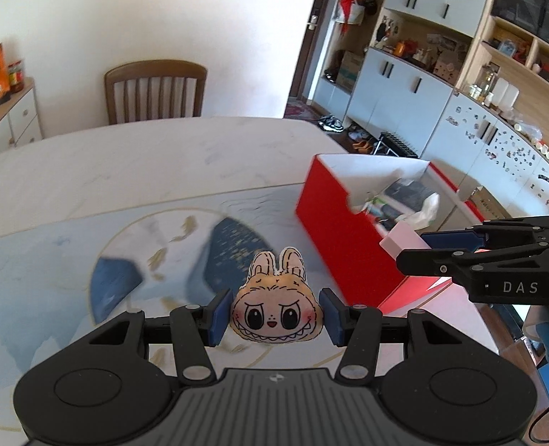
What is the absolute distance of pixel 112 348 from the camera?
0.06 meters

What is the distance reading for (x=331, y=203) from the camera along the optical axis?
336 mm

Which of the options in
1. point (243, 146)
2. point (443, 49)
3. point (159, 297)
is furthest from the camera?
point (443, 49)

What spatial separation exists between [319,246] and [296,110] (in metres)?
2.81

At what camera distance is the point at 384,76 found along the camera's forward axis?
2.03 metres

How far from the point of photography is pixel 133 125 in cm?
53.4

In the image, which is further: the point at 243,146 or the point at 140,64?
the point at 140,64

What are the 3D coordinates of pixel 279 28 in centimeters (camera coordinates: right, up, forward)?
(2.3, 93.9, 104.4)

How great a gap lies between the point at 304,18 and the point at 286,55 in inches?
9.14

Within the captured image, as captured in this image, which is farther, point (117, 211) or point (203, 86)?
point (203, 86)

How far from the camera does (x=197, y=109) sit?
1.09 meters

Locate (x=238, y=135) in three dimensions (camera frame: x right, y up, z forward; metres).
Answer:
(-0.081, 0.196, 0.577)

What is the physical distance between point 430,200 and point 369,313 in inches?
14.26

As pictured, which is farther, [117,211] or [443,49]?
[443,49]

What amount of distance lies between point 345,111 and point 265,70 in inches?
66.05

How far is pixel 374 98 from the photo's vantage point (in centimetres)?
221.1

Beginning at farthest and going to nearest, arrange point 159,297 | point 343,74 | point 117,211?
point 343,74 → point 117,211 → point 159,297

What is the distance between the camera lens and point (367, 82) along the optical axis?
2.22 meters

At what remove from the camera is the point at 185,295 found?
0.946 feet

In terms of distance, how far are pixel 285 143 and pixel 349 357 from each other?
573mm

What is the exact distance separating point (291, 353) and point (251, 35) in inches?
50.30

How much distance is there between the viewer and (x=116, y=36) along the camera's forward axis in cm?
76.3

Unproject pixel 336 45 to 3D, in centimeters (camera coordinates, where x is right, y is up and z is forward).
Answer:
(70.3, 204.4, 253.4)
